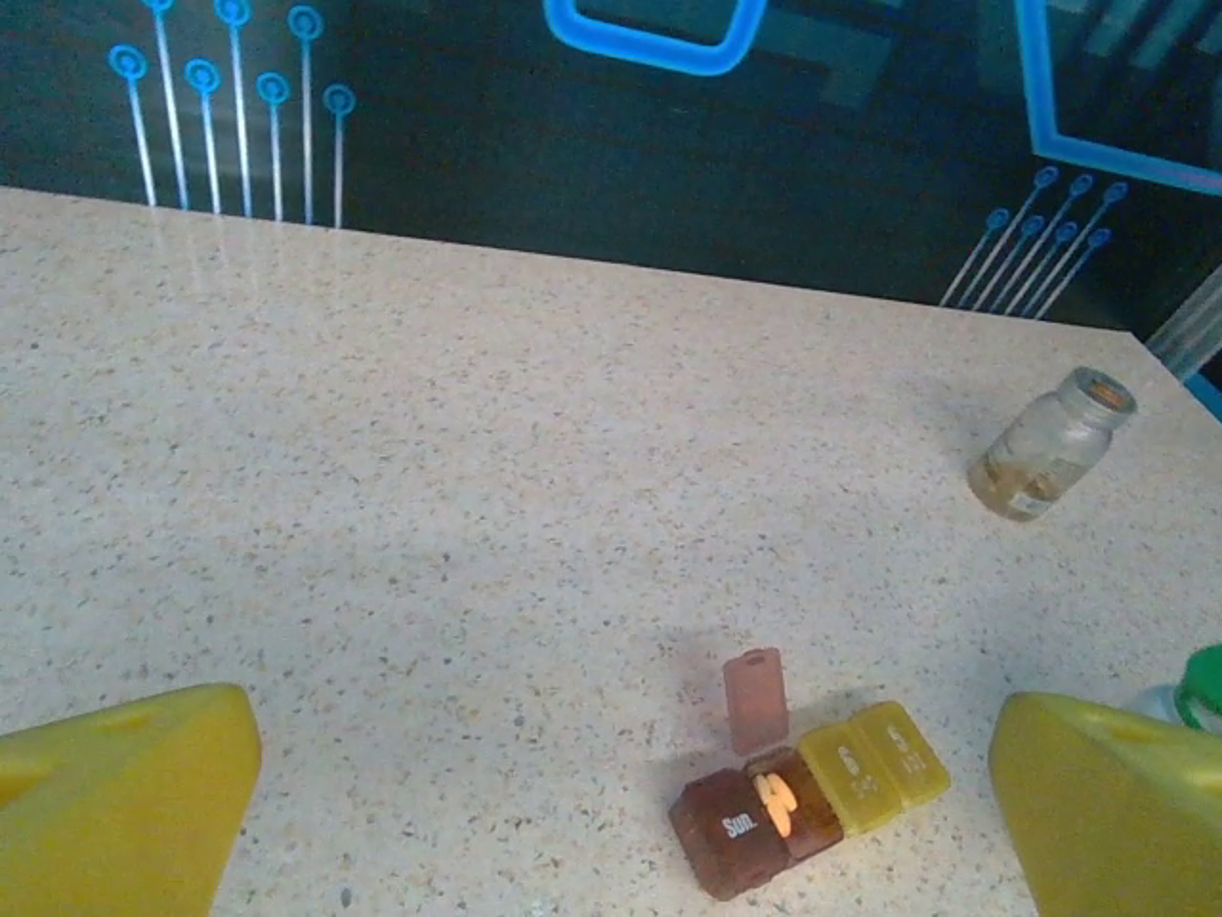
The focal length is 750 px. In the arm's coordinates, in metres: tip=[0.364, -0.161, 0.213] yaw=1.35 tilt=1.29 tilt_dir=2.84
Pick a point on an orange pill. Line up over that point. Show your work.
Orange pill: at (774, 805)
Spot straight below the gripper: below the image
Offset right in the image ≈ 0.113 m
Offset up in the image ≈ 0.069 m
Image right, in the arm's axes = (cos(yaw), sin(yaw)) = (cos(1.35), sin(1.35)) = (0.219, 0.976)
Image up, in the arm's axes = (-sin(yaw), cos(yaw)) = (-0.976, 0.219)
Move = offset right × image right + offset up × image up = 0.113 × (0.219, 0.976) + 0.069 × (-0.976, 0.219) = (-0.043, 0.125) m
New position = tip + move = (0.364, -0.161) + (-0.043, 0.125) = (0.321, -0.036) m
Length of the move = √((-0.043)² + 0.125²) = 0.132 m
Lined up to begin with (within 0.02 m)? 0.132 ≥ 0.02, so no
